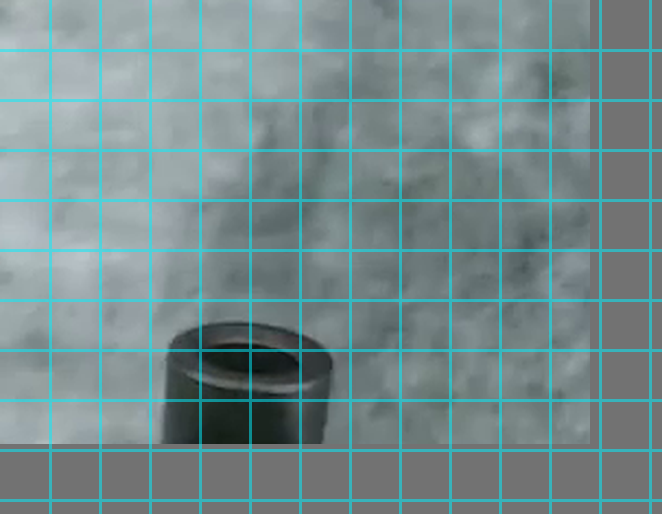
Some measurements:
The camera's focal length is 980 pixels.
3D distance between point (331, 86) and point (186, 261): 3.0 centimeters
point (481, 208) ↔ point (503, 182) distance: 0.4 centimeters
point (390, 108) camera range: 13.2 centimeters
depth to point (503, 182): 13.3 centimeters
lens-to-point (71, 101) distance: 13.3 centimeters
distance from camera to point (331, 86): 13.2 centimeters
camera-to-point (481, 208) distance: 13.4 centimeters
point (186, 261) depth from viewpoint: 13.5 centimeters
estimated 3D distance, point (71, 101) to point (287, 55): 2.9 centimeters
